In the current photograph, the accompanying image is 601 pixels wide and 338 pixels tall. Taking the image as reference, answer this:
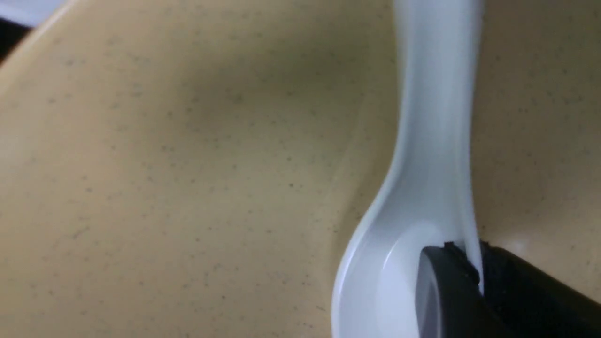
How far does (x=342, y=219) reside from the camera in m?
0.133

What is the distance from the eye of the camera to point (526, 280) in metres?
0.097

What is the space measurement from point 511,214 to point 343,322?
0.212 ft

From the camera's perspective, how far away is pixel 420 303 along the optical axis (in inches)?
4.82

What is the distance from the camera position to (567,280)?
0.136m

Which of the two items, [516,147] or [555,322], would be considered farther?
[516,147]

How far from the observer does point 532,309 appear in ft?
0.287

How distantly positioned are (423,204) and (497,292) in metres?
0.041

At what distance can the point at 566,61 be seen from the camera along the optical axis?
13.7 cm

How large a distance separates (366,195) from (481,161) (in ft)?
0.131

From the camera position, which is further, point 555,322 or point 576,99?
point 576,99

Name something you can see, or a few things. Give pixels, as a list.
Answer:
- spoon (432, 140)

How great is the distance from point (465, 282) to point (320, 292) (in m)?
0.052

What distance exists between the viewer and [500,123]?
0.451 feet

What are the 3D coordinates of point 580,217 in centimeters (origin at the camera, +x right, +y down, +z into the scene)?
(8.9, 1.4, 13.6)

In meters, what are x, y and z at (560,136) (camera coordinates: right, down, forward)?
(0.083, -0.012, 0.137)

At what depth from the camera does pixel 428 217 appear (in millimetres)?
132
